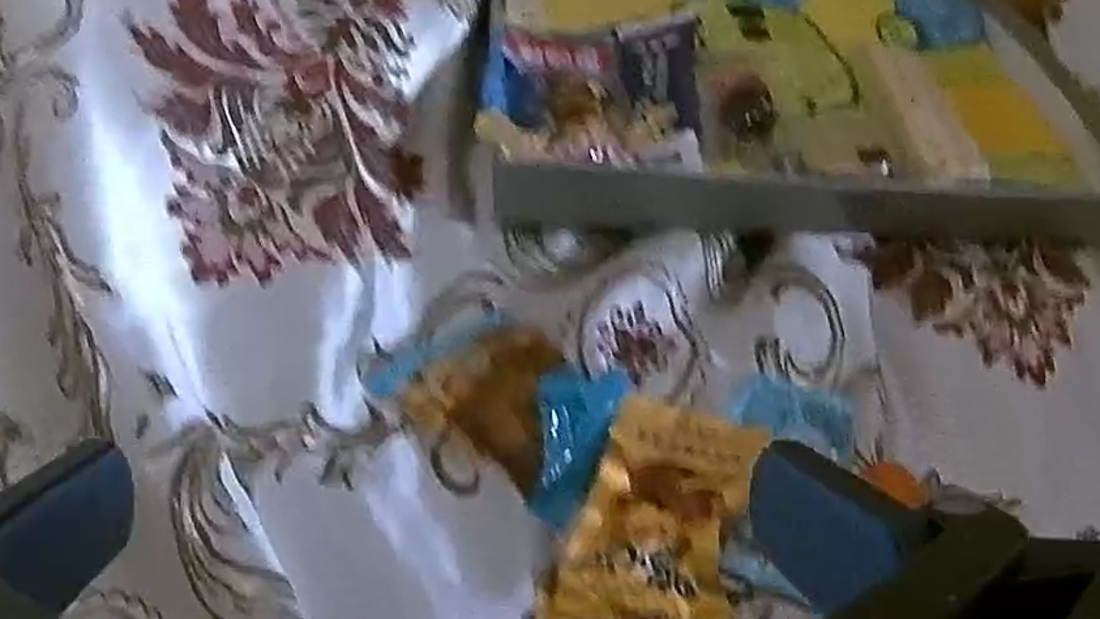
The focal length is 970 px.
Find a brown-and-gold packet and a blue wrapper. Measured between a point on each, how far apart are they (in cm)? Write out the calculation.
Brown-and-gold packet: at (487, 387), depth ≈ 36.2 cm
Blue wrapper: at (572, 428), depth ≈ 35.0 cm
Gap in the image plane ≈ 3.4 cm
Depth gap = 36.2 - 35.0 = 1.2 cm
Straight-line distance = sqrt(gap in the image plane^2 + depth gap^2) = sqrt(3.4^2 + 1.2^2) = 3.6 cm
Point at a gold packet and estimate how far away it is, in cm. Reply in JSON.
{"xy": [645, 526], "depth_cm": 31.8}
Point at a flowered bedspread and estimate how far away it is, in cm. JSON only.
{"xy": [236, 118], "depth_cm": 41.3}
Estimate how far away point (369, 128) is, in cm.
43.5
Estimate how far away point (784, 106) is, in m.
0.512
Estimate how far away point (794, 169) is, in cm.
43.8
